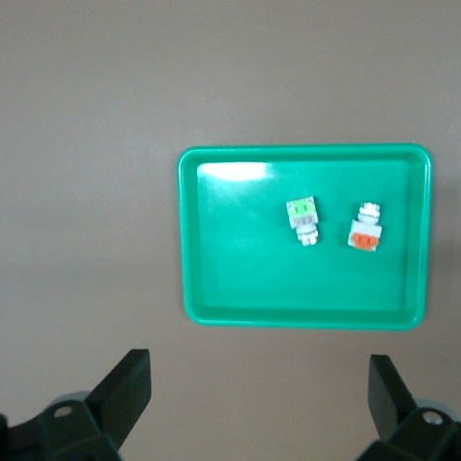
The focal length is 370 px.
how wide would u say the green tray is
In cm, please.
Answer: 33.7 cm
